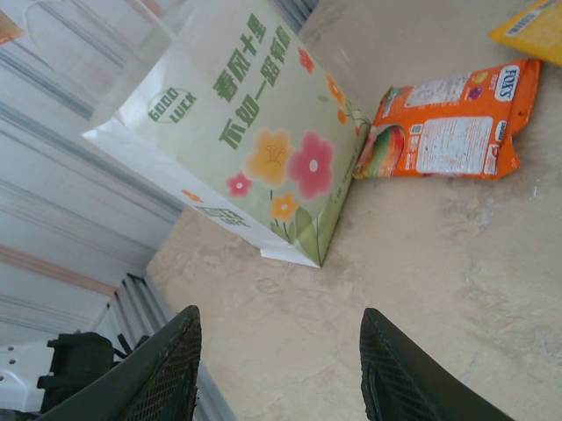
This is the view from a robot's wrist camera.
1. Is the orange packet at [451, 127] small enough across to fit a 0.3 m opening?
Yes.
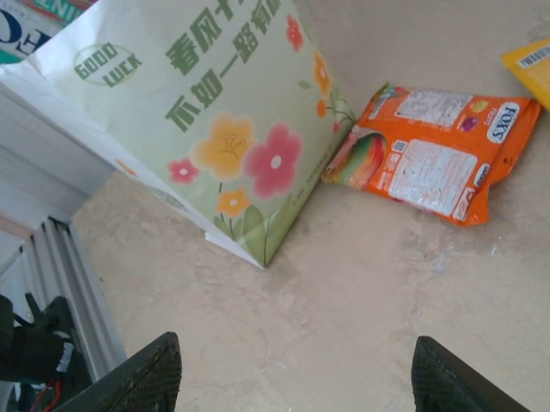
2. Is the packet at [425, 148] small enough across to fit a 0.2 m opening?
Yes.
